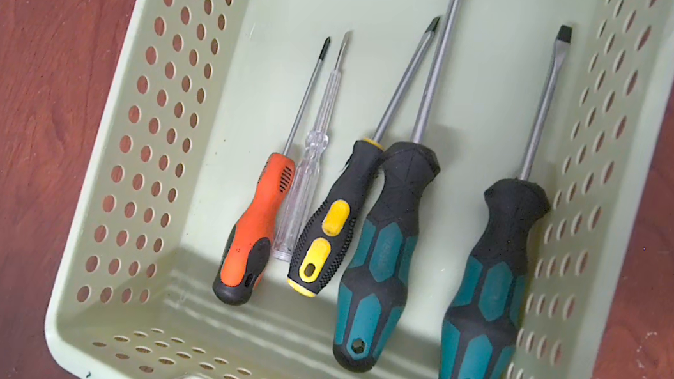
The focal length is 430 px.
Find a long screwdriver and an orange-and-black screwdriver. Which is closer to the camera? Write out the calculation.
Long screwdriver: at (373, 293), depth ~ 20.3 cm
Orange-and-black screwdriver: at (249, 245), depth ~ 23.6 cm
Comparison: 20.3 < 23.6
Closer to the camera: long screwdriver
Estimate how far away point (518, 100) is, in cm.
21.9
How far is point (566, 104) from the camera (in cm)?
20.9
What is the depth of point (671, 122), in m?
0.20
